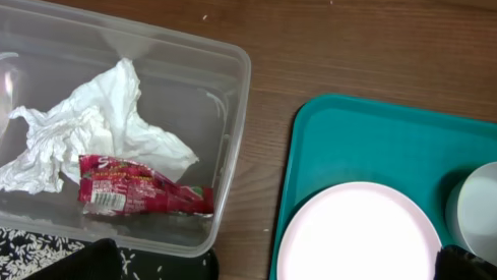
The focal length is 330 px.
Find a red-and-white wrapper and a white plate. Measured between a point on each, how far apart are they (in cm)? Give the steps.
Red-and-white wrapper: pixel (123, 188), depth ≈ 32.7 cm
White plate: pixel (361, 242), depth ≈ 37.2 cm
Difference in the image plane ≈ 25.7 cm
Depth difference = 37.2 - 32.7 = 4.5 cm
Straight-line distance = √(difference in the image plane² + depth difference²) = √(25.7² + 4.5²) = 26.1 cm
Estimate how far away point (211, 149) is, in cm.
37.2
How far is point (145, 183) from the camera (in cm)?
33.1
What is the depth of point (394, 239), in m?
0.38
